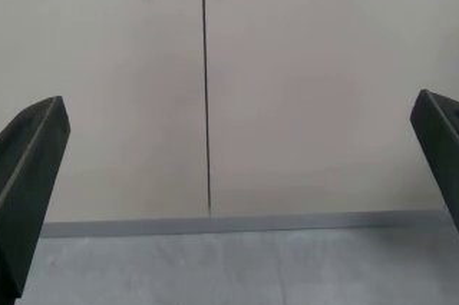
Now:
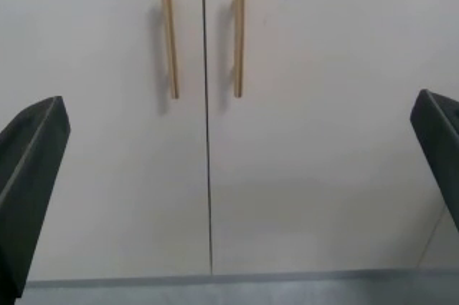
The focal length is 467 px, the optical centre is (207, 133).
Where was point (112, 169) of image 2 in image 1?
[93, 73]
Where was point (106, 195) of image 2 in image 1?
[87, 109]
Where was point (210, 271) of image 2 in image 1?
[208, 213]
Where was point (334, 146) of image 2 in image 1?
[355, 44]
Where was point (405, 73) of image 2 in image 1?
out of view
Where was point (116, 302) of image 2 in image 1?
[103, 254]
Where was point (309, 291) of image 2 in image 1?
[319, 242]
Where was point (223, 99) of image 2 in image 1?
out of view
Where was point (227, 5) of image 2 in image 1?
out of view
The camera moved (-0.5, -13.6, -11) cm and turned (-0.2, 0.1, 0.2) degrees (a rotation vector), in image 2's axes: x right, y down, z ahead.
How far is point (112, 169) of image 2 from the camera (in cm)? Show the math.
Same point in image 1: (93, 73)
Lens distortion: small
Corrected for the turn = (93, 73) rotated by (0.2, -0.1, -0.2) degrees = (92, 72)
Parallax in y = 72 - 169 = -97 px
Pixels from centre = 72 - 133 = -61 px
Depth = (focal length * move down - pixels from centre * move ahead) / parallax = (467 * (-13.6) - (-61) * (-11)) / (-97) = (-6351.2 - 671) / (-97) = -7022.2 / (-97) = 72.4 cm
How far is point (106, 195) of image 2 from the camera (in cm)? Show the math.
Same point in image 1: (87, 109)
Lens distortion: small
Corrected for the turn = (87, 109) rotated by (0.2, -0.1, -0.2) degrees = (86, 108)
Parallax in y = 108 - 195 = -87 px
Pixels from centre = 108 - 133 = -25 px
Depth = (focal length * move down - pixels from centre * move ahead) / parallax = (467 * (-13.6) - (-25) * (-11)) / (-87) = (-6351.2 - 275) / (-87) = -6626.2 / (-87) = 76.2 cm
